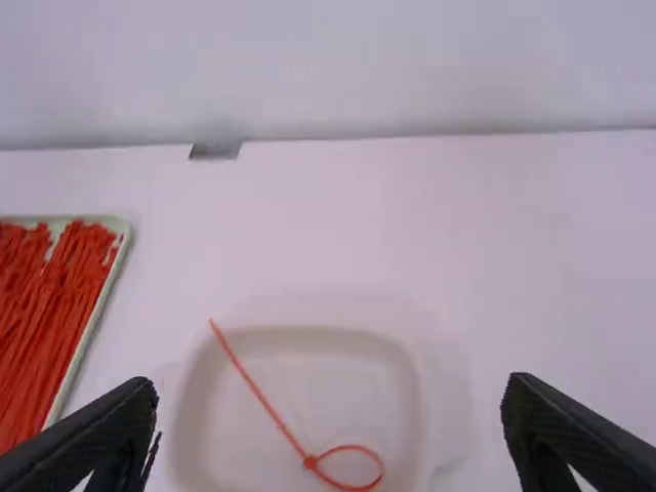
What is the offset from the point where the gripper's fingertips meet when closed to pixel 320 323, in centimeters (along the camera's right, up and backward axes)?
(-0.8, -2.5, -23.6)

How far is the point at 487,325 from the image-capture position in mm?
352

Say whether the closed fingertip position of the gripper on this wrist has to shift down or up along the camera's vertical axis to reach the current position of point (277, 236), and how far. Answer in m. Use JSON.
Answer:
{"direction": "up", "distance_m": 0.050}

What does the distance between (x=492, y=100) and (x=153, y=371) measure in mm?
461

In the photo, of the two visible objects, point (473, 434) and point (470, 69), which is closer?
point (473, 434)

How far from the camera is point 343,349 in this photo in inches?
13.45

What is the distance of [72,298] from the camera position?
1.291 ft

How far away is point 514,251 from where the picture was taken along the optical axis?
1.284ft

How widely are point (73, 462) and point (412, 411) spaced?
0.268m

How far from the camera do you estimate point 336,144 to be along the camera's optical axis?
1.643 ft

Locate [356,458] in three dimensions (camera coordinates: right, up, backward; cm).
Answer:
(2.0, -15.6, -30.0)

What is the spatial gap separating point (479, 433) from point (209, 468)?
20.7 centimetres

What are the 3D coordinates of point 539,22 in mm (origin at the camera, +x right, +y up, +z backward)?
(208, 226, -394)

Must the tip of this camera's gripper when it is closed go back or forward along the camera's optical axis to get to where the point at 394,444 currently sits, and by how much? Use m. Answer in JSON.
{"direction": "forward", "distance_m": 0.207}

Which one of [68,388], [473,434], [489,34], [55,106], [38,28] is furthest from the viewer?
[55,106]

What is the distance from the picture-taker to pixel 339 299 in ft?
1.245

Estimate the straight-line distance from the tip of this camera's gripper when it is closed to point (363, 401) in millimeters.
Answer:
244

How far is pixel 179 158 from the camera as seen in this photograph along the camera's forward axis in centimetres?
51.6

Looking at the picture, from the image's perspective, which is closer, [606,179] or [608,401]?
[608,401]

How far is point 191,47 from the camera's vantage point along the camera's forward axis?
0.439 meters

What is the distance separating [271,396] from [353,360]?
7.4cm

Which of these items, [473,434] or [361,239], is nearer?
[473,434]

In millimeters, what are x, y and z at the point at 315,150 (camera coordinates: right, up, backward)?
(-18, 125, -499)

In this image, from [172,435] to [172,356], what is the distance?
0.291 ft

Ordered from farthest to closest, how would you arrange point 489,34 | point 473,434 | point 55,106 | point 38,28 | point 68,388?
1. point 55,106
2. point 38,28
3. point 489,34
4. point 68,388
5. point 473,434

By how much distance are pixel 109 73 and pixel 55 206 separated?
0.567ft

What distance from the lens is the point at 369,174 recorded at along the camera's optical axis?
46.6cm
